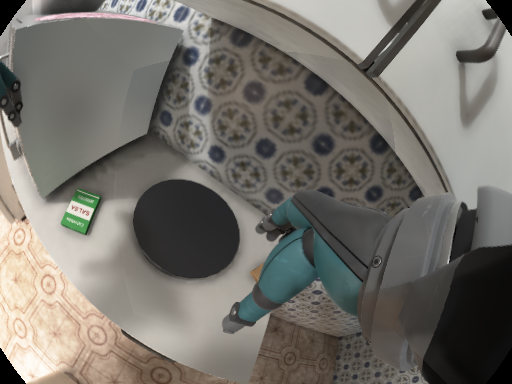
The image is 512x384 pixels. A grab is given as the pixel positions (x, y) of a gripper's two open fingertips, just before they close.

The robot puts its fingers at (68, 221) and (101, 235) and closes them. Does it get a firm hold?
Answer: No

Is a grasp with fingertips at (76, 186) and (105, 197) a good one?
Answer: No

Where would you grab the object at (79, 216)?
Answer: [[66, 204], [97, 216]]

